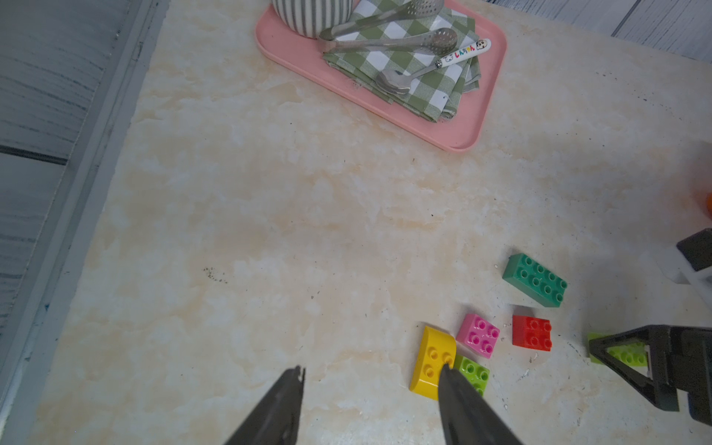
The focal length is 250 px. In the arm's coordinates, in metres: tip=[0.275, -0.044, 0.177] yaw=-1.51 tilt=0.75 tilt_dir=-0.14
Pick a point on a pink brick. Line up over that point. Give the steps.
Pink brick: pixel (478, 336)
Spot straight below the gripper: (336, 333)
Gap right in the image ≈ 0.144 m
Gap up in the image ≈ -0.003 m
Image right, in the arm's axes = (cos(yaw), sin(yaw)) = (cos(-1.51), sin(-1.51)) = (0.061, -0.998)
Image up, in the arm's axes = (-sin(yaw), cos(yaw)) = (0.998, 0.061)
Move = gap right × image right + gap up × image up = 0.144 × (0.061, -0.998) + (-0.003) × (0.998, 0.061) = (0.006, -0.144) m
New position = tip + move = (0.275, -0.044) + (0.006, -0.144) = (0.281, -0.188) m
Length of the move = √(0.006² + (-0.144)²) = 0.144 m
Lined up to begin with (within 0.02 m)? 0.144 ≥ 0.02, so no
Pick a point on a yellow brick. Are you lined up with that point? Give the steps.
Yellow brick: pixel (438, 348)
Spot straight below the gripper: (336, 333)
Gap right in the image ≈ 0.101 m
Gap up in the image ≈ -0.013 m
Image right, in the arm's axes = (cos(yaw), sin(yaw)) = (cos(-1.51), sin(-1.51)) = (0.061, -0.998)
Image up, in the arm's axes = (-sin(yaw), cos(yaw)) = (0.998, 0.061)
Move = gap right × image right + gap up × image up = 0.101 × (0.061, -0.998) + (-0.013) × (0.998, 0.061) = (-0.007, -0.102) m
New position = tip + move = (0.275, -0.044) + (-0.007, -0.102) = (0.268, -0.146) m
Length of the move = √((-0.007)² + (-0.102)²) = 0.102 m
Lined up (within 0.02 m)? 0.102 ≥ 0.02, so no
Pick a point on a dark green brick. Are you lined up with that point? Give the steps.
Dark green brick: pixel (527, 275)
Spot straight below the gripper: (336, 333)
Gap right in the image ≈ 0.208 m
Gap up in the image ≈ 0.055 m
Image right, in the arm's axes = (cos(yaw), sin(yaw)) = (cos(-1.51), sin(-1.51)) = (0.061, -0.998)
Image up, in the arm's axes = (-sin(yaw), cos(yaw)) = (0.998, 0.061)
Move = gap right × image right + gap up × image up = 0.208 × (0.061, -0.998) + 0.055 × (0.998, 0.061) = (0.068, -0.204) m
New position = tip + move = (0.275, -0.044) + (0.068, -0.204) = (0.343, -0.248) m
Length of the move = √(0.068² + (-0.204)²) = 0.215 m
Lined up (within 0.02 m)? 0.215 ≥ 0.02, so no
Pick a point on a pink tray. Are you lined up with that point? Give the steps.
Pink tray: pixel (293, 50)
Spot straight below the gripper: (336, 333)
Gap right in the image ≈ -0.062 m
Gap up in the image ≈ 0.309 m
Image right, in the arm's axes = (cos(yaw), sin(yaw)) = (cos(-1.51), sin(-1.51)) = (0.061, -0.998)
Image up, in the arm's axes = (-sin(yaw), cos(yaw)) = (0.998, 0.061)
Move = gap right × image right + gap up × image up = -0.062 × (0.061, -0.998) + 0.309 × (0.998, 0.061) = (0.305, 0.081) m
New position = tip + move = (0.275, -0.044) + (0.305, 0.081) = (0.580, 0.037) m
Length of the move = √(0.305² + 0.081²) = 0.316 m
Lined up (within 0.02 m)? 0.316 ≥ 0.02, so no
